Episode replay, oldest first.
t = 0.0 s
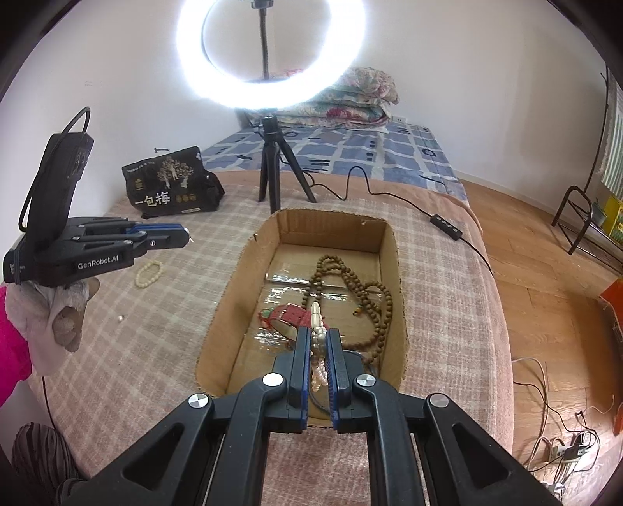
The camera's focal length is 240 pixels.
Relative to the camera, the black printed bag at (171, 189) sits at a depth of 0.43 meters.
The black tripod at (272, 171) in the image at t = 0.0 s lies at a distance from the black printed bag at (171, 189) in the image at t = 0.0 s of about 0.25 meters.
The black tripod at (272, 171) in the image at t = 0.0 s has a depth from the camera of 0.36 meters.
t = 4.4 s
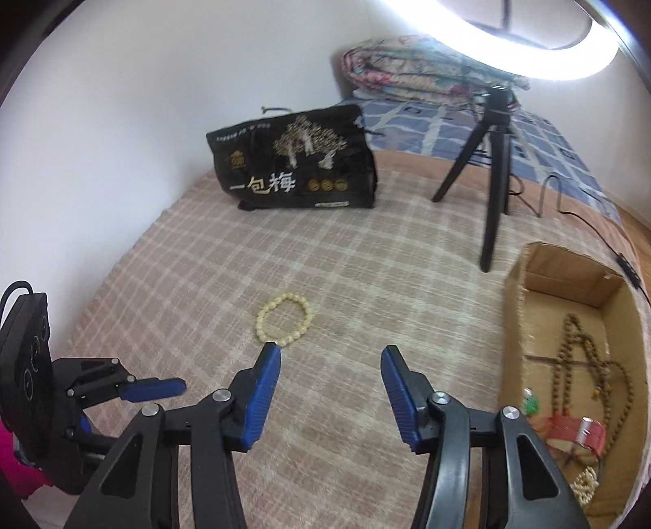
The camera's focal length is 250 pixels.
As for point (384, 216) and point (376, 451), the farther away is point (384, 216).
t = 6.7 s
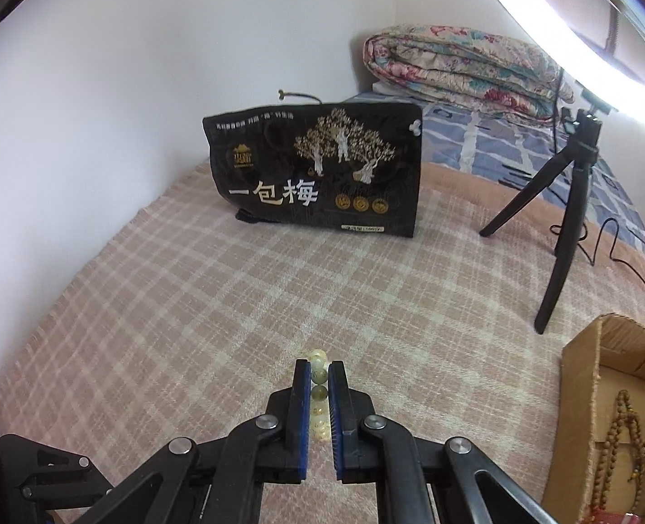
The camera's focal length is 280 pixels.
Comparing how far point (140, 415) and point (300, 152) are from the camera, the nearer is point (140, 415).
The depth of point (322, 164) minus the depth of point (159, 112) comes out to -0.12 meters.
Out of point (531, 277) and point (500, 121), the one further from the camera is point (500, 121).
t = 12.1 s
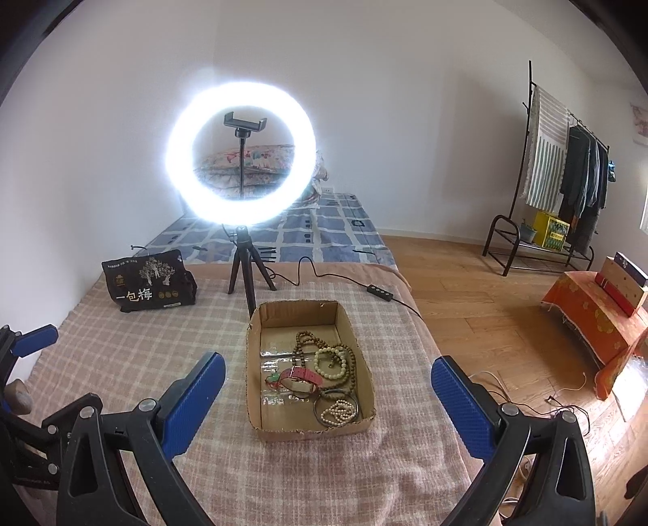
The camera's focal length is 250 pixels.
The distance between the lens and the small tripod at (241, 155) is 0.38 meters.
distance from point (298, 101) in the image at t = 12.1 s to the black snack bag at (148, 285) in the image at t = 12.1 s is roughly 1.49 meters
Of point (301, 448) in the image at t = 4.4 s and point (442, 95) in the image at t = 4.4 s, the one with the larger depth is point (442, 95) in the image at t = 4.4 s.
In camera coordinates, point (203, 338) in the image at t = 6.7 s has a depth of 0.23 meters.
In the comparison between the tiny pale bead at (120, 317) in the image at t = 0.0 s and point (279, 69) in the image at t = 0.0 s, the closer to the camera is the tiny pale bead at (120, 317) in the image at t = 0.0 s.
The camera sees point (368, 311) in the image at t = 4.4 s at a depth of 0.24 meters.
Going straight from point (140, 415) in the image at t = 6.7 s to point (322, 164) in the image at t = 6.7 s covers 0.30 meters.
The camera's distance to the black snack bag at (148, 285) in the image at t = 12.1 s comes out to 0.49 meters.
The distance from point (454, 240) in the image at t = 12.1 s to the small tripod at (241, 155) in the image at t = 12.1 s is 2.00 meters.
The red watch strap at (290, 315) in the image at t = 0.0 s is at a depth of 0.22 meters.
